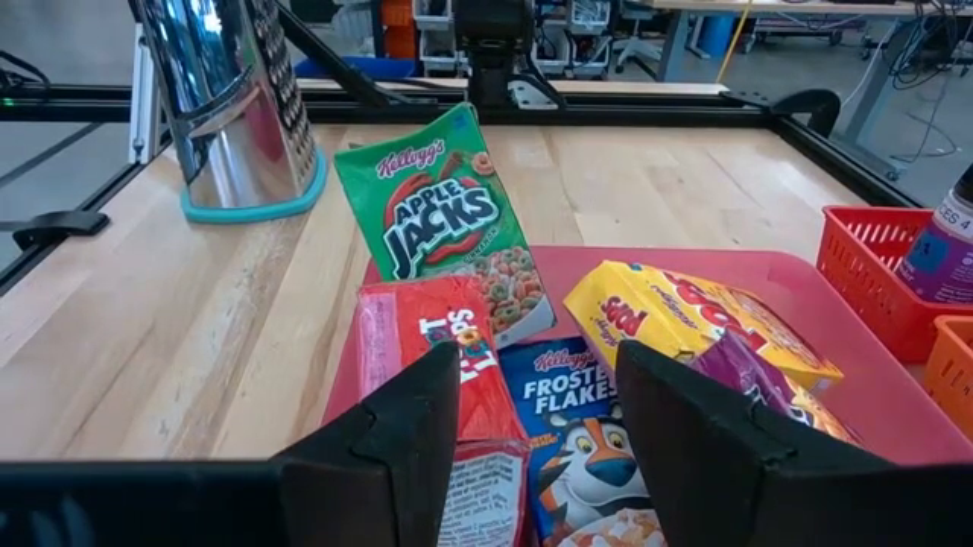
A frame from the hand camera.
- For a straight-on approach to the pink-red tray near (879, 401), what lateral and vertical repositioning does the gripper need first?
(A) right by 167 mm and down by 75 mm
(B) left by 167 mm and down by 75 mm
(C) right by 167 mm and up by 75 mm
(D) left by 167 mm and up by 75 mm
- A
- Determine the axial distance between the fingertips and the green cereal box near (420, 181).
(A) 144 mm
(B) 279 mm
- A
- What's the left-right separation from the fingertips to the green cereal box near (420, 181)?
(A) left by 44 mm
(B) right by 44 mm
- A
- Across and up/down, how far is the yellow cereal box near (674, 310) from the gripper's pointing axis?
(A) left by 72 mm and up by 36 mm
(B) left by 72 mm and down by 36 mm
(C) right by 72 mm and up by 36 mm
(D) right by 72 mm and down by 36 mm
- D
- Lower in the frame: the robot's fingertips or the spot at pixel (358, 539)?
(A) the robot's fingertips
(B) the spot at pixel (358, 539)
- B
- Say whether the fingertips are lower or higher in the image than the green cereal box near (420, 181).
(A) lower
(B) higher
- A
